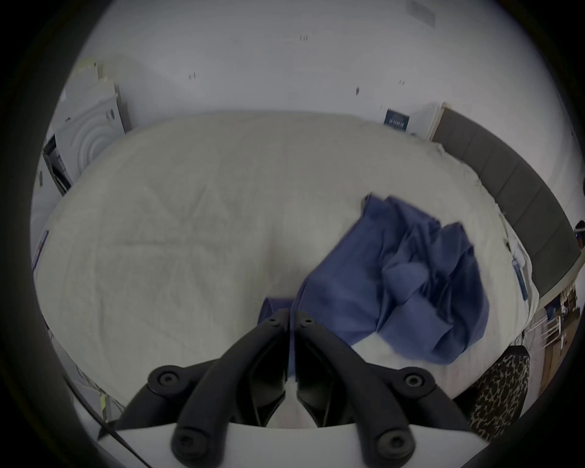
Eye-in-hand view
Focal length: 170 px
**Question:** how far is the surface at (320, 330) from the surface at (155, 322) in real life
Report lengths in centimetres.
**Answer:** Around 19.5 cm

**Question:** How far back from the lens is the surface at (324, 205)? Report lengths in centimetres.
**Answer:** Around 28.4 cm

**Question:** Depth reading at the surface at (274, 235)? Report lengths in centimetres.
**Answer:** Around 23.6 cm

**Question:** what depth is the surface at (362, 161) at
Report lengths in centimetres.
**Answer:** Around 40.9 cm

